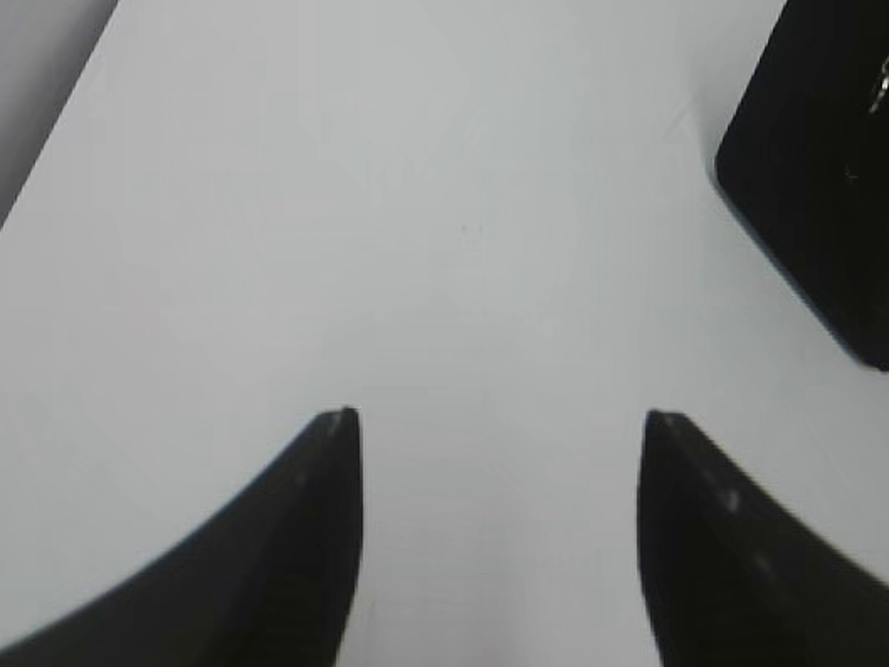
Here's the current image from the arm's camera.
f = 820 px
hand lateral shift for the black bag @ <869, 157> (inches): 6.3 to the right
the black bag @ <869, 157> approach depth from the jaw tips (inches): 9.8
